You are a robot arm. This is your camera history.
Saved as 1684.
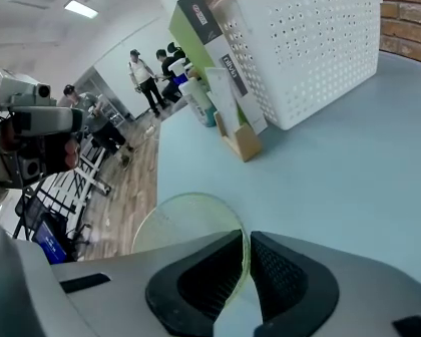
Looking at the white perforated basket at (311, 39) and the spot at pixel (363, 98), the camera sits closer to the white perforated basket at (311, 39).
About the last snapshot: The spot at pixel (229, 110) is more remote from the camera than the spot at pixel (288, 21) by 92 mm.
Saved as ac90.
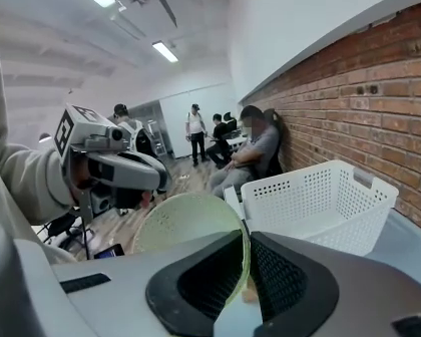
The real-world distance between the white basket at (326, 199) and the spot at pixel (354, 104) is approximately 430 mm.
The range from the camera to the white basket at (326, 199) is 438 mm.
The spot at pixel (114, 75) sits 4300 mm from the camera.
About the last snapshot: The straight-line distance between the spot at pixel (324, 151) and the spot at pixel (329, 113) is 243 mm.
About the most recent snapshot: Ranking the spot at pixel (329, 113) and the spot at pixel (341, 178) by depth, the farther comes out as the spot at pixel (329, 113).
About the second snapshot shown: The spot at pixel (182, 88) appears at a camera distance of 4347 mm.
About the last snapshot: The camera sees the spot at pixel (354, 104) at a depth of 421 mm.
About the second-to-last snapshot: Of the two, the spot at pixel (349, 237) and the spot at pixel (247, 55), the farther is the spot at pixel (247, 55).
